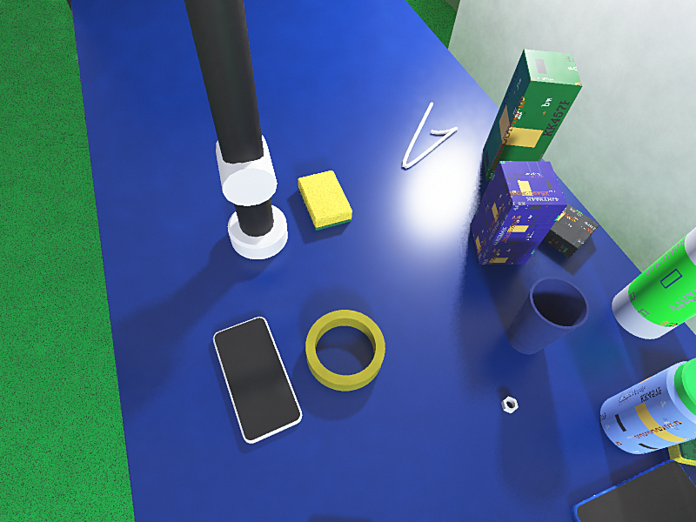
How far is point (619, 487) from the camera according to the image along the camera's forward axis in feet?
1.612

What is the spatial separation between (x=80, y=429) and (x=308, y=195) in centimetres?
90.2

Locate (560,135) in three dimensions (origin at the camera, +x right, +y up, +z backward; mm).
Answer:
(569, 336, -1180)

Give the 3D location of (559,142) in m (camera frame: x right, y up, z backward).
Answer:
(0.572, 0.320, -1.190)

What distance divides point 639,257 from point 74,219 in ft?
5.407

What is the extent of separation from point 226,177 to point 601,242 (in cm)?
57.1

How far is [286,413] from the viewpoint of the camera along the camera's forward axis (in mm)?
517

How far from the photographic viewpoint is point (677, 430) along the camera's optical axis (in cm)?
43.5

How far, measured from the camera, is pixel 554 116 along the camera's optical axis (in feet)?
2.071

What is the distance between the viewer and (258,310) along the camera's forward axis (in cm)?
59.7

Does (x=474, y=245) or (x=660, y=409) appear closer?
(x=660, y=409)

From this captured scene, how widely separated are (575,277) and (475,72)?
101.7 centimetres

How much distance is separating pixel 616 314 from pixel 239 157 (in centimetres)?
54.5

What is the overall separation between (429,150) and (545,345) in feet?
1.280

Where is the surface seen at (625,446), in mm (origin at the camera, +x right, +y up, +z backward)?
(320, -214, -508)

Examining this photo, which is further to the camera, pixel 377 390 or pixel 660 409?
pixel 377 390

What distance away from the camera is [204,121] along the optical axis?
0.795 meters

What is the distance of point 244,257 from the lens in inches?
25.07

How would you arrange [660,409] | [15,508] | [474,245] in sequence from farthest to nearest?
[15,508] > [474,245] > [660,409]

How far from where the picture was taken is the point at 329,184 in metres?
0.693

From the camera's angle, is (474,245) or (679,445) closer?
(679,445)

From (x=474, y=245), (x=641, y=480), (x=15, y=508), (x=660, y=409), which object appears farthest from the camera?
(x=15, y=508)

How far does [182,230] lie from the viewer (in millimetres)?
661
